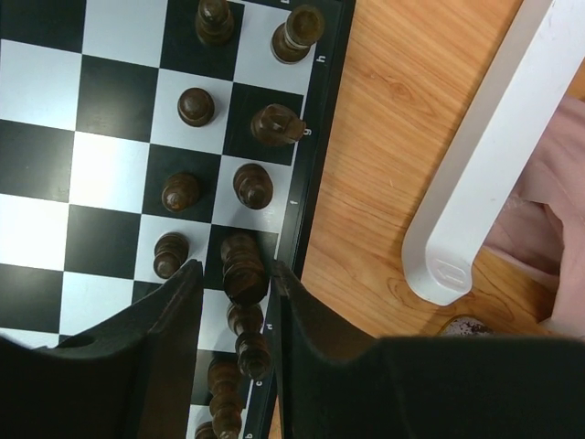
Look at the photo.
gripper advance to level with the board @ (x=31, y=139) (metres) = 0.05
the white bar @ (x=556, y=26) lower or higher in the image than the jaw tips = higher
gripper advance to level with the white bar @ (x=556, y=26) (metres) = 0.09
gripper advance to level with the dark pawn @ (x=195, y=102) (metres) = 0.04
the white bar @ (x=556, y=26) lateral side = right
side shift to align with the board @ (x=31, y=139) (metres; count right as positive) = -0.09
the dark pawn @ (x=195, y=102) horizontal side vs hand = left
